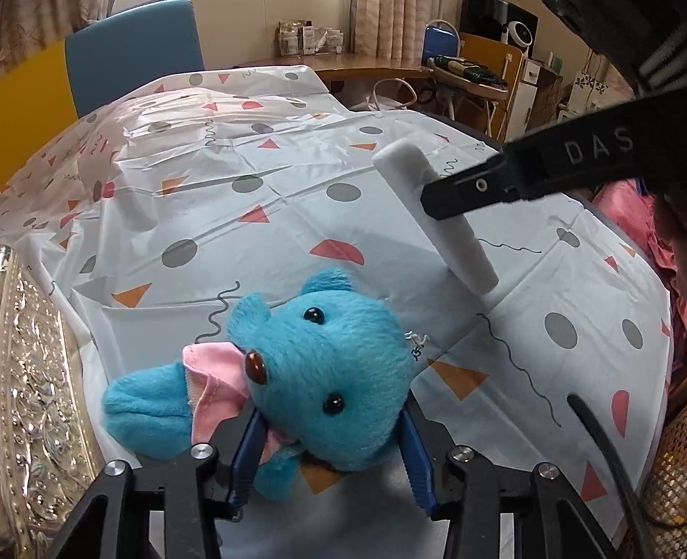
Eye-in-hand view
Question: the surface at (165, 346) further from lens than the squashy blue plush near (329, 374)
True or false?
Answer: true

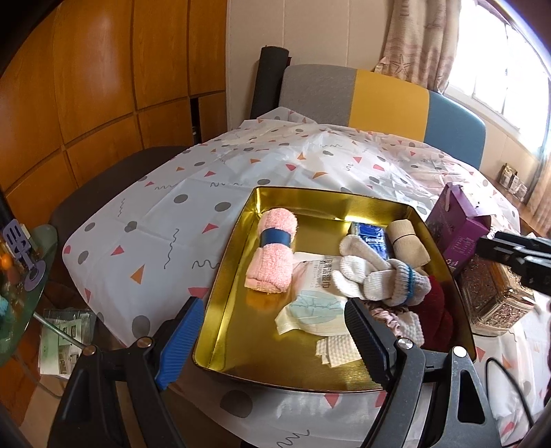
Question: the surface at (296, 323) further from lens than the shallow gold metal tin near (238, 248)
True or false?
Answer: false

